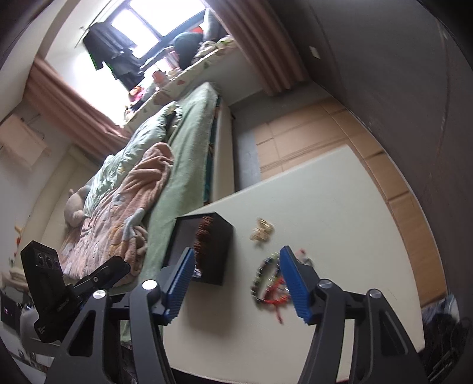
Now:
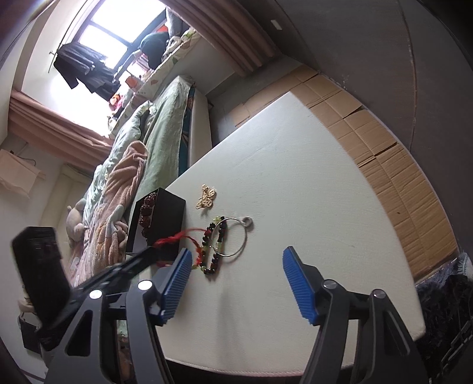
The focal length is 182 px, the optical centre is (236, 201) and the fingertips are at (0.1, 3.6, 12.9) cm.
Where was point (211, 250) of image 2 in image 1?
[266, 282]
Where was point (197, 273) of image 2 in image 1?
[247, 301]
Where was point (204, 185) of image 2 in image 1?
[260, 218]
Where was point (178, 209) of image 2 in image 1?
[226, 235]
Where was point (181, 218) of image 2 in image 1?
[228, 243]
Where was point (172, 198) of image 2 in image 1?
[223, 224]
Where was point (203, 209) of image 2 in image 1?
[258, 242]
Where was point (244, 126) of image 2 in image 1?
[301, 168]
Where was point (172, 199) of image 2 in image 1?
[223, 224]
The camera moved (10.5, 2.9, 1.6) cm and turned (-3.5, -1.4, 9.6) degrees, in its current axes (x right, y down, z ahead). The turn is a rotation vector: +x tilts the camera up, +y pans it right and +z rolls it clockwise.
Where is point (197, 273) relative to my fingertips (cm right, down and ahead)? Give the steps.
Same point in image 1: (247, 301)
Lens distortion: too large to triangulate
Depth: about 24.3 cm
Right of the camera: about -5.6 cm
Down from the camera: about 10.4 cm
Offset = (right, down, depth) - fingertips = (-5.6, 10.4, 24.3) - (0.1, 3.6, 12.9) = (-5.7, 6.8, 11.4) cm
Would closing now pinch that exact spot? no
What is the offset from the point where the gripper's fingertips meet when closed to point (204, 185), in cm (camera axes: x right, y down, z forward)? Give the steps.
Same point in image 1: (260, 218)
Lens distortion: small
With the camera's turn undone = (260, 218) rotated by (3.5, 1.4, -9.6) degrees = (266, 202)
Disparity in x = 266 - 204 = 62 px
Pixels from centre = 266 - 236 = 30 px
Depth = (focal length * move right - pixels from centre * move ahead) / disparity = (182 * 10.5 - 30 * 1.6) / 62 = (1911 - 48) / 62 = 1863 / 62 = 30.0 cm
Right of the camera = (x - centre x) * depth / focal length = (204 - 236) * 30.0 / 182 = -5.3 cm
Down from the camera = (y - centre y) * depth / focal length = (185 - 201) * 30.0 / 182 = -2.6 cm
Offset = (right, down, depth) - fingertips = (-5.3, -2.6, 30.0) - (0.1, 3.6, 12.9) = (-5.4, -6.2, 17.1) cm
Would closing now pinch that exact spot? no
